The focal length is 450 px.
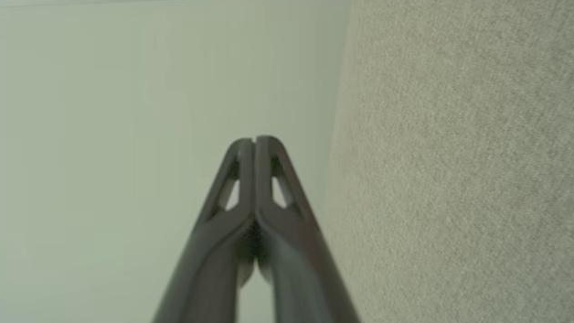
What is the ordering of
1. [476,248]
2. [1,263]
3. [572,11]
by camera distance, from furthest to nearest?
[1,263], [476,248], [572,11]

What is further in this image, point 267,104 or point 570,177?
point 267,104

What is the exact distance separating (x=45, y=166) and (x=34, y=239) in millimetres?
174

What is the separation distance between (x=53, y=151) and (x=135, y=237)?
23.9 centimetres

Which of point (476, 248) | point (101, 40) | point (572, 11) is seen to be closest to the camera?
point (572, 11)

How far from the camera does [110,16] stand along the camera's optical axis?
61.4 centimetres

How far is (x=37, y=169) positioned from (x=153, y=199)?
20.8 cm

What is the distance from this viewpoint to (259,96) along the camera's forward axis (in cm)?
74.1

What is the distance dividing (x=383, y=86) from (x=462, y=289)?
138mm

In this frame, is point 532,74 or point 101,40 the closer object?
point 532,74

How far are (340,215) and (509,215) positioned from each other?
0.255 meters

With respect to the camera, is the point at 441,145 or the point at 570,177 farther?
the point at 441,145

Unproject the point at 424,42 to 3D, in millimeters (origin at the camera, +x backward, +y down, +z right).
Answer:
(-254, -66, 76)

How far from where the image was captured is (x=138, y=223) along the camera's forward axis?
0.846 m

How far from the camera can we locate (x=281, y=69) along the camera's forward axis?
722mm

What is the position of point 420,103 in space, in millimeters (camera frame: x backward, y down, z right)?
(-264, -33, 76)

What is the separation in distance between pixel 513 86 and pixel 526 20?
2.7 centimetres

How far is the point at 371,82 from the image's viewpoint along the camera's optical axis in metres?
0.338

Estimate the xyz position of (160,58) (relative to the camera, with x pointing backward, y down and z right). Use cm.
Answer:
(-66.6, -15.8, -19.5)

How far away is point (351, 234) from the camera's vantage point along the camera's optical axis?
0.417m

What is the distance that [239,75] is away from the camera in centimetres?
71.1

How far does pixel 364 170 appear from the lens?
0.368m

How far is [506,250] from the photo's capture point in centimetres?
20.6
